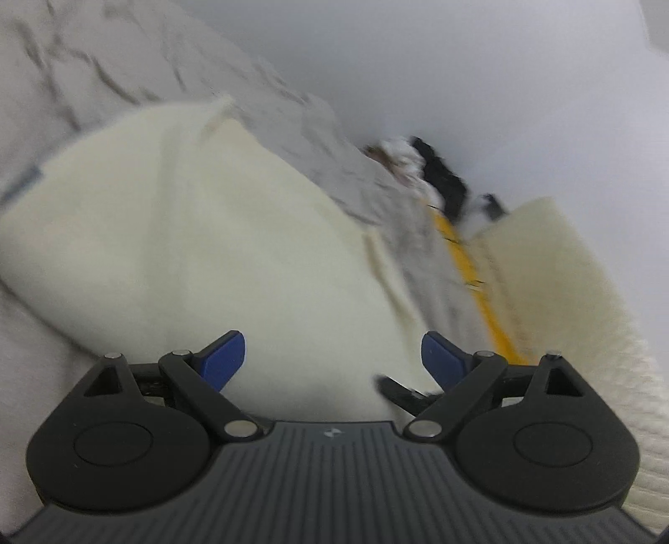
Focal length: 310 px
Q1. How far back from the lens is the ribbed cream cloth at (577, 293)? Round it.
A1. 80 centimeters

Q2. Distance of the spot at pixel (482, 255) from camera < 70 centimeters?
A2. No

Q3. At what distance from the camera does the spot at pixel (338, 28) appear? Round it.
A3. 94 centimeters

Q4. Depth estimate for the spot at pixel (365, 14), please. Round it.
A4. 90 centimeters

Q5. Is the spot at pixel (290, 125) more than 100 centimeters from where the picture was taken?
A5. No

